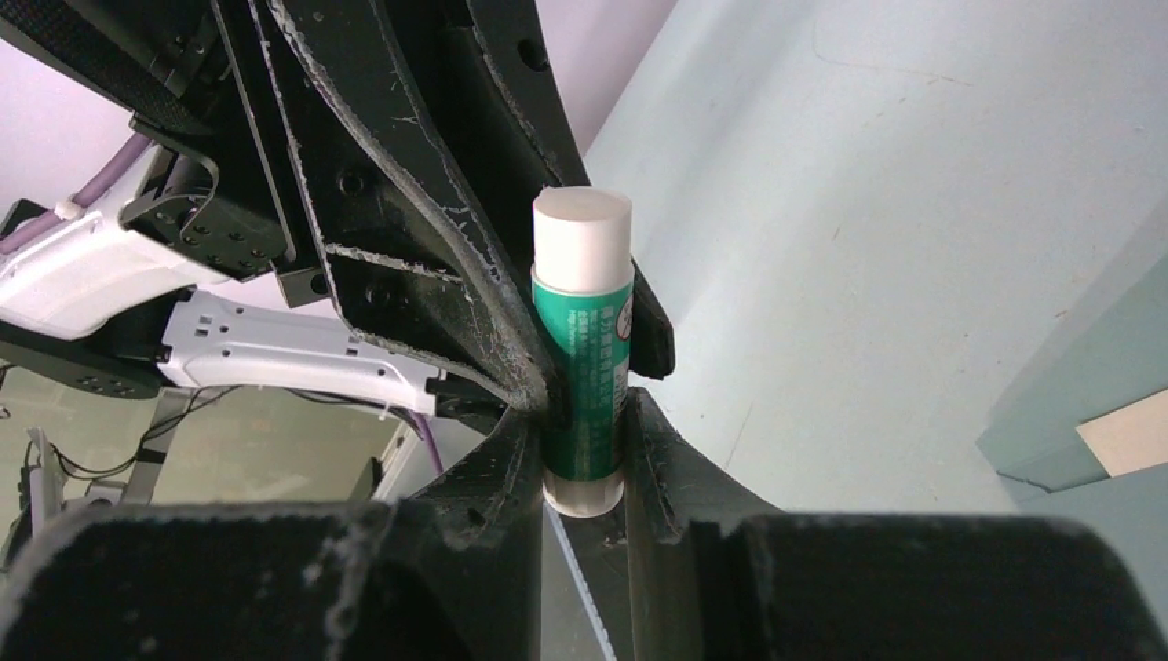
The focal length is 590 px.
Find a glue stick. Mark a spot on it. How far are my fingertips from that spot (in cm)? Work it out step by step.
Where the fingertips would meet: pixel (586, 401), depth ≈ 14.9 cm
Glue stick: pixel (581, 271), depth ≈ 10.6 cm
Forward = object depth − fingertip depth = 10.6 − 14.9 = -4.3 cm
Right of the fingertips ≈ -0.1 cm
Down from the fingertips ≈ -2.8 cm
Total distance = √(forward² + right² + down²) = √((-4.3)² + (-0.1)² + (-2.8)²) = 5.1 cm
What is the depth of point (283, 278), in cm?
15.9
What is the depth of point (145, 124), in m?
0.213
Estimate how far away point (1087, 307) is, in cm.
27.1
